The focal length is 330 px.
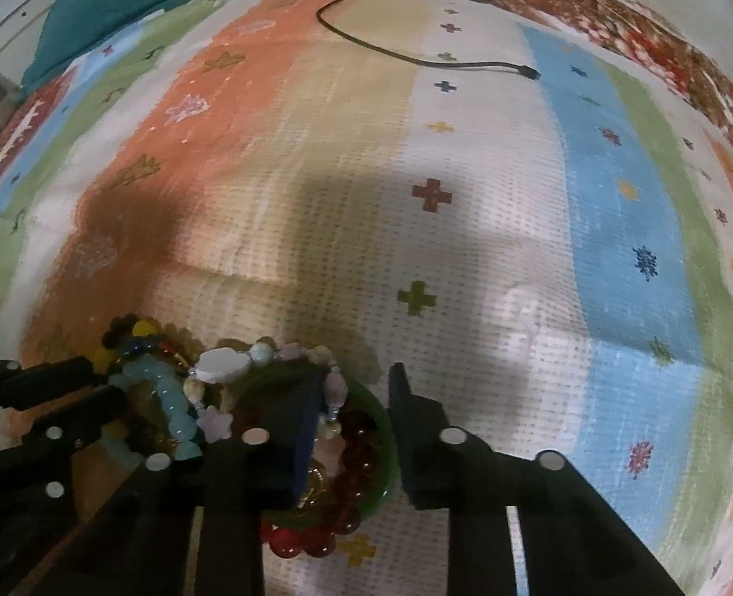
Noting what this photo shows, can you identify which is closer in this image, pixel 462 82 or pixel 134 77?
pixel 462 82

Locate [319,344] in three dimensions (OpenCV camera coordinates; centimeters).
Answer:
(-2.0, 2.0, 13.5)

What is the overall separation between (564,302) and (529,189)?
69 millimetres

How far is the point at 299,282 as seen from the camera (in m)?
0.143

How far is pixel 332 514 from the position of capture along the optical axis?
0.101m

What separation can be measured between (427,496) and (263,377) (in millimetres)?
81

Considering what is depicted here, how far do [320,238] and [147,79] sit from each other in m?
0.277

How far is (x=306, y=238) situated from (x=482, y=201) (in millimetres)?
91

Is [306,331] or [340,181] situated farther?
[340,181]

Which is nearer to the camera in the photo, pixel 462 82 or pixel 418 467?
pixel 418 467

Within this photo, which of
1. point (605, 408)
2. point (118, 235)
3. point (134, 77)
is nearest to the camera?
point (605, 408)

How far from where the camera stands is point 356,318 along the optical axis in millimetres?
138

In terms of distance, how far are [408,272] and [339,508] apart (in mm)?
102

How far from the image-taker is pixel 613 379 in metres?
0.121

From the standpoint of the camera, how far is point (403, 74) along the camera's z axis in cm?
19.8

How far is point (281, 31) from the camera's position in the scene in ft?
0.741

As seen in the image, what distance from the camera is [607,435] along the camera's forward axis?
114mm

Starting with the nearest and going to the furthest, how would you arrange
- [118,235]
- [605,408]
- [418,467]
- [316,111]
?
[418,467] → [605,408] → [118,235] → [316,111]

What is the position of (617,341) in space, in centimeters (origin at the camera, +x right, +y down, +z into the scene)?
(12.6, 2.2, 12.7)

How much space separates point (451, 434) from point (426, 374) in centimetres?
5.0

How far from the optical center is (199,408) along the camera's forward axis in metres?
0.109

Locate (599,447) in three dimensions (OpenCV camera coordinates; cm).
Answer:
(11.0, 7.0, 11.3)

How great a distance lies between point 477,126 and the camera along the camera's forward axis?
0.178 m
